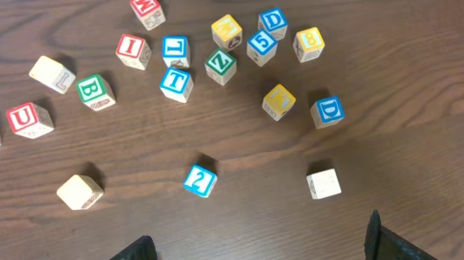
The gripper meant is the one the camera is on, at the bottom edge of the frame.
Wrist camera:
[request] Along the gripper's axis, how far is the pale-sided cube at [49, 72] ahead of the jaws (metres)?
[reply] Approx. 0.276 m.
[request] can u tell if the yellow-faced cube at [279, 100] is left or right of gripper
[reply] Right.
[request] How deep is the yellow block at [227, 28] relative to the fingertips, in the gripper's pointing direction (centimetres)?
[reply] Approx. 32.7 cm.
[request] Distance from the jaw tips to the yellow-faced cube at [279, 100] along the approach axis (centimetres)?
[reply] Approx. 27.6 cm.
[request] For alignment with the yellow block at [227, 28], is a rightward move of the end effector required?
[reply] No.
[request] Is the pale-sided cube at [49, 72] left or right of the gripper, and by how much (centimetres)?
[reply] Left: 25.3 cm.
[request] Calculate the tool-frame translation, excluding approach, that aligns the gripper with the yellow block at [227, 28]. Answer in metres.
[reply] Left: 0.040 m, then up: 0.069 m.
